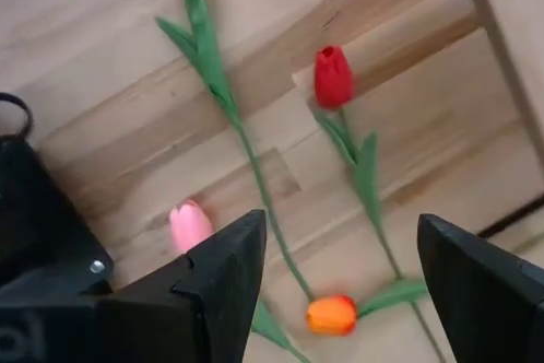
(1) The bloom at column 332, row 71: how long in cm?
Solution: ~4.9 cm.
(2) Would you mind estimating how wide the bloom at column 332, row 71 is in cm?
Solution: ~2.9 cm.
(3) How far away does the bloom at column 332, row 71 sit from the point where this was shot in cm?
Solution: ~27.3 cm.
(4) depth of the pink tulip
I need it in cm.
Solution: ~27.0 cm.
